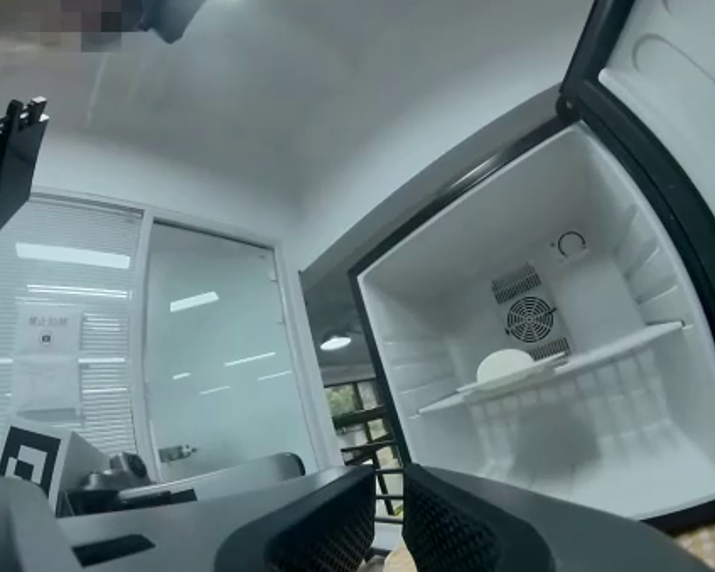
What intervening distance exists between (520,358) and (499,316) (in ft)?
0.568

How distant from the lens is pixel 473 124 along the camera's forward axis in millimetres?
1239

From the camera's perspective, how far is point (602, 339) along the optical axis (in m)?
0.285

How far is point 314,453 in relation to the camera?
1.312 meters

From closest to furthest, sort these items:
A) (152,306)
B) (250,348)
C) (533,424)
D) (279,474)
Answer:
1. (279,474)
2. (533,424)
3. (152,306)
4. (250,348)

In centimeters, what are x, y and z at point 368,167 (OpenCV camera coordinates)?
(6.5, -81.0, 173.5)

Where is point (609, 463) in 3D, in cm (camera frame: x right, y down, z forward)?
(34.7, 22.5, 19.7)

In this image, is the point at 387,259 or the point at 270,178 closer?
the point at 387,259

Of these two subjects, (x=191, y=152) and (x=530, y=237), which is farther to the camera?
(x=191, y=152)

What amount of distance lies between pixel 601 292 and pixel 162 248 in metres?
1.833

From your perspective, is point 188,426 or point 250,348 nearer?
point 188,426

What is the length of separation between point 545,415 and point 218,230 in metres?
1.862

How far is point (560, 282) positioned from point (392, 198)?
132.7 cm

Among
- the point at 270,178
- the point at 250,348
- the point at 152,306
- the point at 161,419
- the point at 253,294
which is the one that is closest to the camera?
the point at 161,419

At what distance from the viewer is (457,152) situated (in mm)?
1329

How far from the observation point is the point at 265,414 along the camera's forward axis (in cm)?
126.9

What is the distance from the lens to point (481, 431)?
399mm

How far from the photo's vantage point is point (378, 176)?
5.396 feet

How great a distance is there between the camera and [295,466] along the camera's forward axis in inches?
4.99

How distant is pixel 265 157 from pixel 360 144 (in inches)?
38.84

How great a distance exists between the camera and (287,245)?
199.1cm

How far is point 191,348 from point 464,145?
5.876 feet

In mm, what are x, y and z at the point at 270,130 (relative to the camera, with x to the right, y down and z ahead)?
(-819, -1477, 2291)
